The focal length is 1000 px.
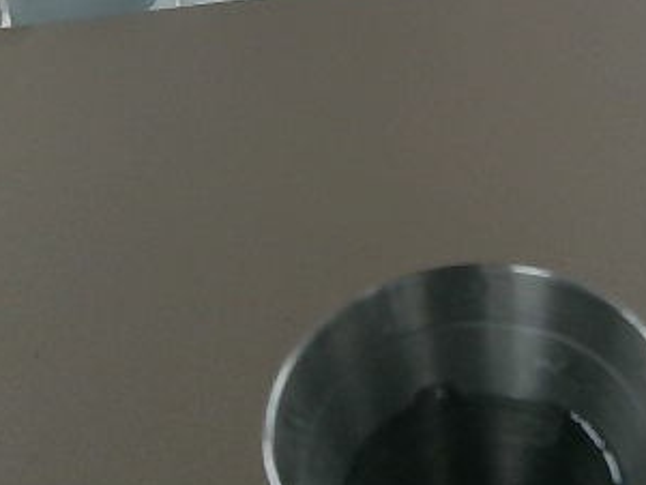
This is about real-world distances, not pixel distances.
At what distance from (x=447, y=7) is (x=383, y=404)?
33.9cm

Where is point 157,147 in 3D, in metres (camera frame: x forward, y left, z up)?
(0.387, 0.061, 0.036)

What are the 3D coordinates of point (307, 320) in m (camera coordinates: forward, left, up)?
(0.300, 0.004, -0.023)

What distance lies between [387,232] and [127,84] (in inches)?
6.16

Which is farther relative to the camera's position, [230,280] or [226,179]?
[226,179]

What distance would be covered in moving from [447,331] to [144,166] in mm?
260

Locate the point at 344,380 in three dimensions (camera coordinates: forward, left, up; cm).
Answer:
(13.0, -0.3, -1.8)

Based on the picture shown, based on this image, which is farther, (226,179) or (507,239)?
(226,179)

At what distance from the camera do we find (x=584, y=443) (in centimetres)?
13.0

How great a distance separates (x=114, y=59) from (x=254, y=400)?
8.68 inches

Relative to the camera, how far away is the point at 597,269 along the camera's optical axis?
11.67 inches

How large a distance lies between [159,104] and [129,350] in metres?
0.139

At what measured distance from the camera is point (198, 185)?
1.190 feet

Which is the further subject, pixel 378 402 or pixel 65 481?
pixel 65 481

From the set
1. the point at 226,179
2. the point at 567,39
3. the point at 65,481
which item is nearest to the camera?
the point at 65,481

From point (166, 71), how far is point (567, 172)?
7.28 inches

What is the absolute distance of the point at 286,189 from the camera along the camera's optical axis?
354mm

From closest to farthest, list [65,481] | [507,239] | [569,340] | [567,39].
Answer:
[569,340]
[65,481]
[507,239]
[567,39]

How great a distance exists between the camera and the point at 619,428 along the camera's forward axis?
0.123 meters

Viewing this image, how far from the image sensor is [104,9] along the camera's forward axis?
526 millimetres

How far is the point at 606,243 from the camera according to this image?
0.305m

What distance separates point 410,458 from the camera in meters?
0.139

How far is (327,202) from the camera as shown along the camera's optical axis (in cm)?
34.3
